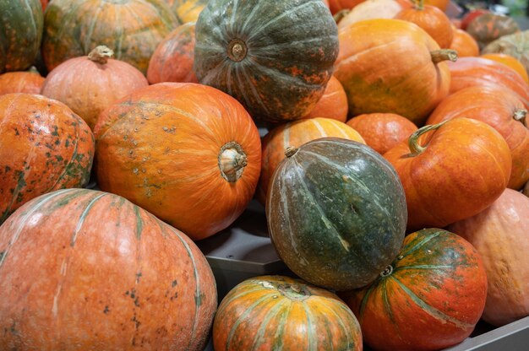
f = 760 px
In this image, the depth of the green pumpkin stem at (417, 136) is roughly 127.8 cm.
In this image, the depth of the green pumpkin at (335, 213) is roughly 109.8 cm.
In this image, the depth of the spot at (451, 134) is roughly 126.9 cm.
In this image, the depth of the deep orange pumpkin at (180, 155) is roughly 117.9 cm.
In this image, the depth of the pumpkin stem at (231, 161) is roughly 122.3 cm.
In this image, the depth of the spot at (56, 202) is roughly 106.9 cm.
